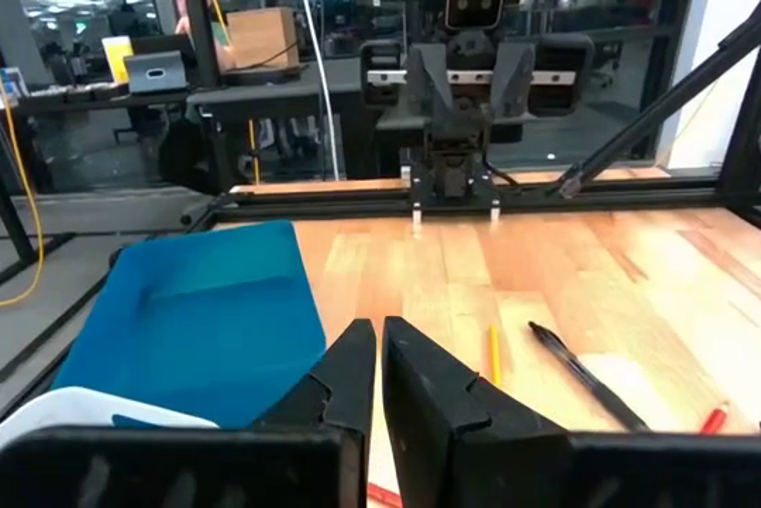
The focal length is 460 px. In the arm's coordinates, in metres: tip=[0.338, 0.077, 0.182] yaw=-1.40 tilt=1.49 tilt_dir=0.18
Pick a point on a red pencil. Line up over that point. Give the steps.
Red pencil: pixel (716, 418)
Spot straight below the gripper: below the picture
Offset right in the picture ≈ 0.231 m
Offset up in the picture ≈ 0.143 m
Picture right, in the arm's axes = (cos(yaw), sin(yaw)) = (cos(-1.40), sin(-1.40)) = (0.170, -0.985)
Picture up, in the arm's axes = (-sin(yaw), cos(yaw)) = (0.985, 0.170)
Move = offset right · picture right + offset up · picture up = 0.231 · (0.170, -0.985) + 0.143 · (0.985, 0.170) = (0.180, -0.203) m
Target = tip + move = (0.338, 0.077) + (0.180, -0.203) = (0.518, -0.126) m
Length of the move = √(0.180² + (-0.203)²) = 0.271 m
Lined up before the move (within 0.02 m)? 0.271 ≥ 0.02, so no
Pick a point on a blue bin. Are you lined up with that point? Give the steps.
Blue bin: pixel (199, 343)
Spot straight below the gripper: below the picture
Offset right in the picture ≈ -0.161 m
Offset up in the picture ≈ 0.272 m
Picture right, in the arm's axes = (cos(yaw), sin(yaw)) = (cos(-1.40), sin(-1.40)) = (0.170, -0.985)
Picture up, in the arm's axes = (-sin(yaw), cos(yaw)) = (0.985, 0.170)
Move = offset right · picture right + offset up · picture up = -0.161 · (0.170, -0.985) + 0.272 · (0.985, 0.170) = (0.241, 0.205) m
Target = tip + move = (0.338, 0.077) + (0.241, 0.205) = (0.579, 0.282) m
Length of the move = √(0.241² + 0.205²) = 0.316 m
Lined up (within 0.02 m)? 0.316 ≥ 0.02, so no
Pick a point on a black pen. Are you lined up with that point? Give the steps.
Black pen: pixel (609, 401)
Spot straight below the gripper: below the picture
Offset right in the picture ≈ 0.168 m
Offset up in the picture ≈ 0.162 m
Picture right, in the arm's axes = (cos(yaw), sin(yaw)) = (cos(-1.40), sin(-1.40)) = (0.170, -0.985)
Picture up, in the arm's axes = (-sin(yaw), cos(yaw)) = (0.985, 0.170)
Move = offset right · picture right + offset up · picture up = 0.168 · (0.170, -0.985) + 0.162 · (0.985, 0.170) = (0.188, -0.138) m
Target = tip + move = (0.338, 0.077) + (0.188, -0.138) = (0.526, -0.061) m
Length of the move = √(0.188² + (-0.138)²) = 0.233 m
Lined up (within 0.02 m)? 0.233 ≥ 0.02, so no
